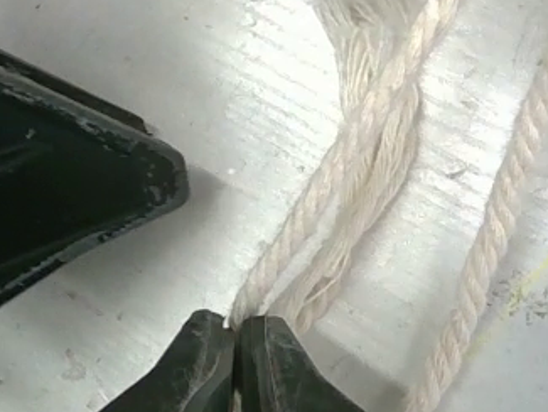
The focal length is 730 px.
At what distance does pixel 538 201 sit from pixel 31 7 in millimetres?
136

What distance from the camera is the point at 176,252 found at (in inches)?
7.06

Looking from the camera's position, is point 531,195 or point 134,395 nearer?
point 134,395

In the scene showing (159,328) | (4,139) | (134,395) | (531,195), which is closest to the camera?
(134,395)

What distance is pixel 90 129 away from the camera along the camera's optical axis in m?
0.14

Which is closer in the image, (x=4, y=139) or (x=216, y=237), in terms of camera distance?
(x=4, y=139)

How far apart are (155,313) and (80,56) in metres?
0.07

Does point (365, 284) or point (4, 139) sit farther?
point (365, 284)

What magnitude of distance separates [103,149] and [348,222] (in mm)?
58

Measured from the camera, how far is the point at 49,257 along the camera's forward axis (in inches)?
5.57

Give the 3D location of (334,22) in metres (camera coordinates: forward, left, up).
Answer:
(0.173, -0.014, 0.042)

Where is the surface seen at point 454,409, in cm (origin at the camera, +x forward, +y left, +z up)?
(16.1, -4.0, -4.5)

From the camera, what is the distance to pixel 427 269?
0.16 m

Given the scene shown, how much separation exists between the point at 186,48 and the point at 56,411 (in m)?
0.10

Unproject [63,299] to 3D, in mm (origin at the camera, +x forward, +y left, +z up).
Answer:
(187, 55, -24)

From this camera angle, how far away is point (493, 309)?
16.0cm

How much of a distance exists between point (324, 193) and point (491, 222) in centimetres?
3.7

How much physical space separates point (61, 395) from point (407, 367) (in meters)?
0.09

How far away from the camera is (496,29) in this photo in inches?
6.43

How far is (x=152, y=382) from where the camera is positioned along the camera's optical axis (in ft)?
0.33

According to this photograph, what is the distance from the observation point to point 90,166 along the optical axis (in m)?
0.14

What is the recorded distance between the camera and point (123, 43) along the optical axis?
186 millimetres

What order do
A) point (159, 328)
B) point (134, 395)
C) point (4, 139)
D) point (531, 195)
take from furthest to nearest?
point (159, 328) → point (531, 195) → point (4, 139) → point (134, 395)
